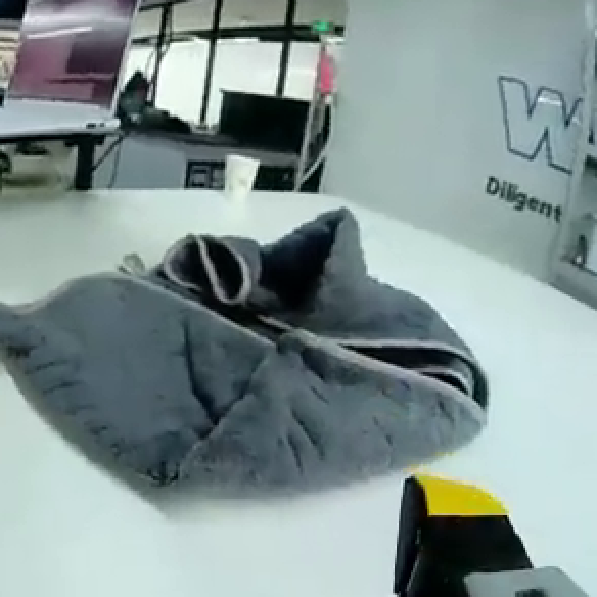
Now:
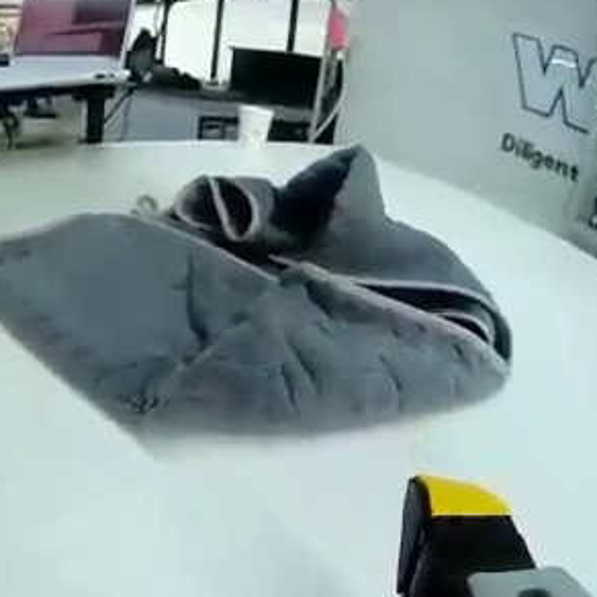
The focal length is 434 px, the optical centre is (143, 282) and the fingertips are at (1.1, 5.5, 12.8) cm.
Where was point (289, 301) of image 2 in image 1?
[287, 368]
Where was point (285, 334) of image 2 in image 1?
[289, 405]
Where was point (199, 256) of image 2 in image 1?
[193, 321]
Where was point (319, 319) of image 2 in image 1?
[314, 384]
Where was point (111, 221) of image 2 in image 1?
[108, 285]
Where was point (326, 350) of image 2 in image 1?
[326, 418]
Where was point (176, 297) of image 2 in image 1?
[177, 363]
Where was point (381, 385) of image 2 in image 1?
[375, 445]
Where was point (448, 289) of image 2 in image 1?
[429, 346]
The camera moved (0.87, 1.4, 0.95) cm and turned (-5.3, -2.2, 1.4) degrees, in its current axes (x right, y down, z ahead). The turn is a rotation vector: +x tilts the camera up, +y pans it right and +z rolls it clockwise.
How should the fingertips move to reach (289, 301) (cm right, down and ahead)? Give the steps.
Same point in image 1: (287, 368)
Lens distortion: too large to triangulate
Depth ≈ 22.8 cm
Right of the camera ≈ 8.0 cm
Down from the camera ≈ 1.0 cm
Offset = (right, down, depth) − fingertips = (8.0, 1.0, 22.8) − (1.1, 5.5, 12.8) = (6.9, -4.5, 10.0) cm
Would closing now pinch that exact spot? no
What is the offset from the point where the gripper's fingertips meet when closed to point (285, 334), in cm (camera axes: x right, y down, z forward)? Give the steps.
Same point in image 1: (289, 405)
Lens distortion: too large to triangulate
Depth ≈ 19.8 cm
Right of the camera ≈ 6.7 cm
Down from the camera ≈ 2.5 cm
Offset = (right, down, depth) − fingertips = (6.7, 2.5, 19.8) − (1.1, 5.5, 12.8) = (5.6, -3.0, 7.0) cm
Would closing now pinch that exact spot? no
